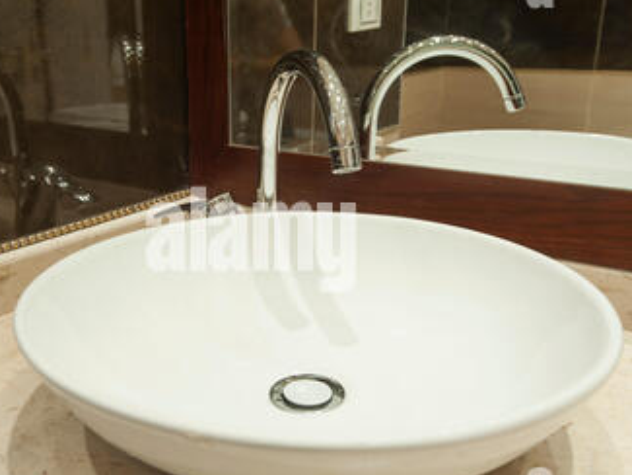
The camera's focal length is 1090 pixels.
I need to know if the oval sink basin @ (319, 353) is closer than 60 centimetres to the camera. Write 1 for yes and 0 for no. 0
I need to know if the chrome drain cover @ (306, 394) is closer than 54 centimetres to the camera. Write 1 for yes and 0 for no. 0
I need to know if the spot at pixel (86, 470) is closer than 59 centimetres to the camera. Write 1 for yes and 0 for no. 0
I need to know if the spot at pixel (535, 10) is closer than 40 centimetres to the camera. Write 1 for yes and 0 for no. 0
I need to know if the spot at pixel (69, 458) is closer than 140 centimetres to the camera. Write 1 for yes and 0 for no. 1
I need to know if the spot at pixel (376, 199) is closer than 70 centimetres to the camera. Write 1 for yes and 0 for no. 0
